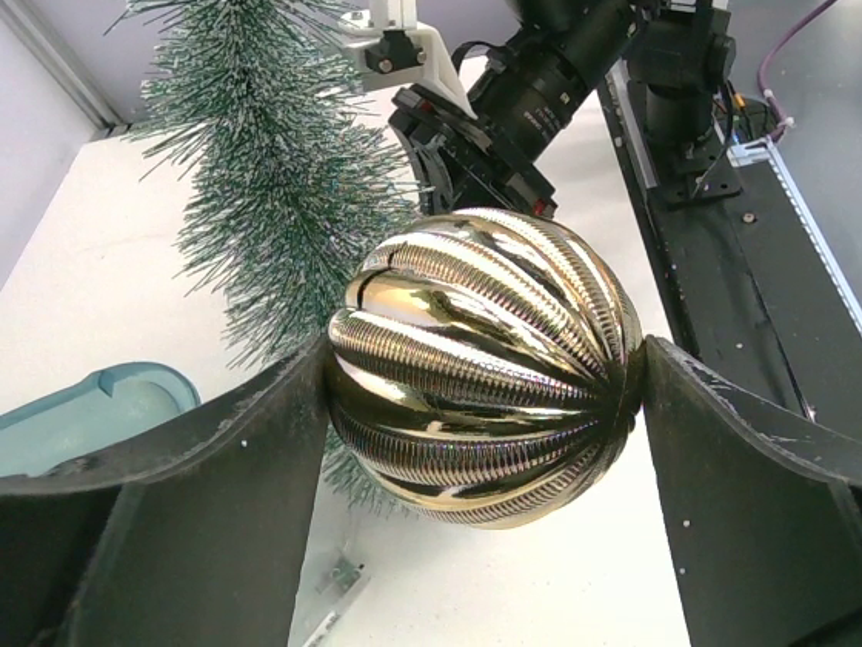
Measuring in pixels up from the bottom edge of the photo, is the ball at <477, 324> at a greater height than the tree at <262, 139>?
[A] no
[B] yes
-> A
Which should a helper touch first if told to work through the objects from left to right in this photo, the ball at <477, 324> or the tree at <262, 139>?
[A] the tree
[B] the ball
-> A
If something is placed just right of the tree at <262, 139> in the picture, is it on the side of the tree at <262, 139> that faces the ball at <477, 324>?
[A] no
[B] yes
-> B
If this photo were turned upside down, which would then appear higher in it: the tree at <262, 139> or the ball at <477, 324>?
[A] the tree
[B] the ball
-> B
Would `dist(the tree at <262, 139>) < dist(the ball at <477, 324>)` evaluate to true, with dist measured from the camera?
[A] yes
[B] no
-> B
